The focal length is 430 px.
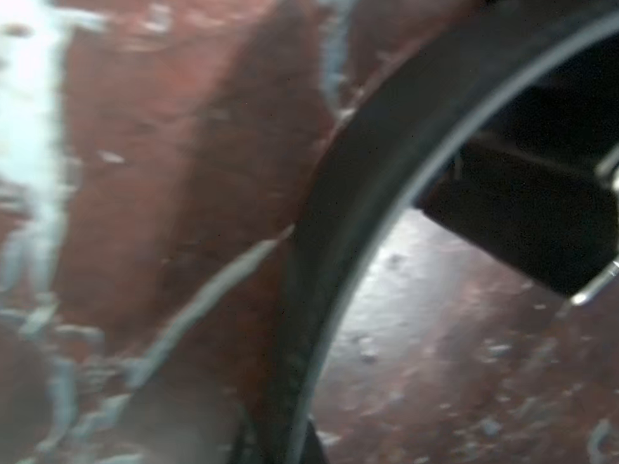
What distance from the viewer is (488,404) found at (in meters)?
0.130

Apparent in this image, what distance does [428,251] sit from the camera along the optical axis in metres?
0.108

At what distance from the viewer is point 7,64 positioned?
2.75 inches

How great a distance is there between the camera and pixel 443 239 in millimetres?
109

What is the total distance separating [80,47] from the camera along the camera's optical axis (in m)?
0.072

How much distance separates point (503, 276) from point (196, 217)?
0.266 feet

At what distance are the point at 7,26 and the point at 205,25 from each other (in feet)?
0.112

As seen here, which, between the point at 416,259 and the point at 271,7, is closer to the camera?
the point at 271,7

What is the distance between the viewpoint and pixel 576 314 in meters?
0.130

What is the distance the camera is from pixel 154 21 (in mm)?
75

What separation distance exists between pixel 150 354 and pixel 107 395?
1.3cm

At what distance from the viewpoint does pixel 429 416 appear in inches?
4.92

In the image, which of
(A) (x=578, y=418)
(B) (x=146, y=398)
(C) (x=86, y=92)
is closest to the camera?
(C) (x=86, y=92)

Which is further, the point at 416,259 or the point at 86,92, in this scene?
the point at 416,259

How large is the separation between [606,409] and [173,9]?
0.539 feet

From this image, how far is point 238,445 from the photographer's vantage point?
86mm

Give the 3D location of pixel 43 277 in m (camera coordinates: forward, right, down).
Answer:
(0.083, -0.054, 0.009)

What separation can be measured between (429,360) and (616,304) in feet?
0.197

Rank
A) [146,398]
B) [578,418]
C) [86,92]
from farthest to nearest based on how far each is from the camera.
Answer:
[578,418], [146,398], [86,92]

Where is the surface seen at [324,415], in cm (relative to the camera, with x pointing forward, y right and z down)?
(11.4, 0.3, 4.4)

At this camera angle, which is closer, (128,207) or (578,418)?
(128,207)

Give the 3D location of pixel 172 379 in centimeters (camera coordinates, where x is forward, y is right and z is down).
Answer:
(9.8, -3.2, 3.1)

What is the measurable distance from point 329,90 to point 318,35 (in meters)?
0.011
